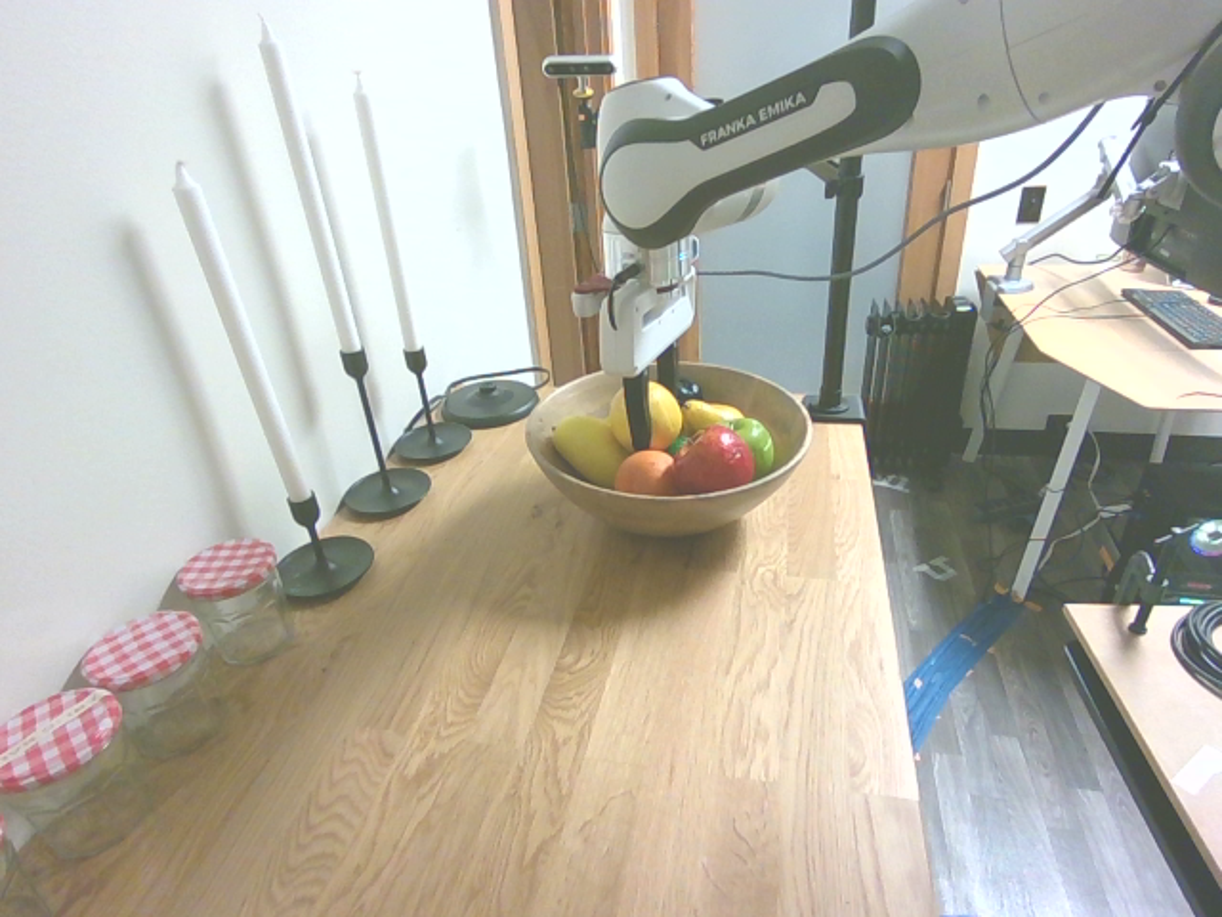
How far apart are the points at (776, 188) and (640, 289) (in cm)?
15.0
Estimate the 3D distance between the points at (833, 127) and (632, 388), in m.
0.327
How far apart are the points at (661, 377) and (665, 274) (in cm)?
15.4
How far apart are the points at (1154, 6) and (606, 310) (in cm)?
43.1
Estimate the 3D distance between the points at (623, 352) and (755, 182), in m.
0.211
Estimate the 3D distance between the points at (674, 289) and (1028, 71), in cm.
35.5
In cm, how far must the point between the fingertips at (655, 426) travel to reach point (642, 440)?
4.9
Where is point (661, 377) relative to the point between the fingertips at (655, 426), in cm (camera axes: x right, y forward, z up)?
0.7, 1.6, 5.7
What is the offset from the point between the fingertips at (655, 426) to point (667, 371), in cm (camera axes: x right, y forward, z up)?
1.4, 1.0, 6.3
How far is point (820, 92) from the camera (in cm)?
49.5
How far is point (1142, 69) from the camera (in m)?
0.441
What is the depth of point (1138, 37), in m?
0.423
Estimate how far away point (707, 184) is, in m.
0.556
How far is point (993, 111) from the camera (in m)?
0.481
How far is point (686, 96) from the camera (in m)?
0.660
